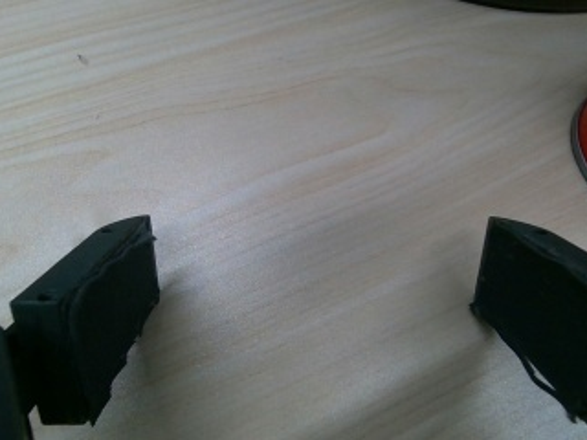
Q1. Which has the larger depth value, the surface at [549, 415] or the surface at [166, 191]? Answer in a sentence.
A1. Given the surface at [549, 415] and the surface at [166, 191], the farther one from the lens is the surface at [166, 191].

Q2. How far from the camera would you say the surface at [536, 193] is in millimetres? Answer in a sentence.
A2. Relative to the camera, the surface at [536, 193] sits at a depth of 120 mm.

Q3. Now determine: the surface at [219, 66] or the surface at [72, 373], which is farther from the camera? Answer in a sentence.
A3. Of the surface at [219, 66] and the surface at [72, 373], the one farther from the camera is the surface at [219, 66].

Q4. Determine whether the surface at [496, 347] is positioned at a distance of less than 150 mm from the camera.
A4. Yes.

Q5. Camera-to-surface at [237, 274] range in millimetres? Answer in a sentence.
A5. The camera's distance to the surface at [237, 274] comes out to 106 mm.

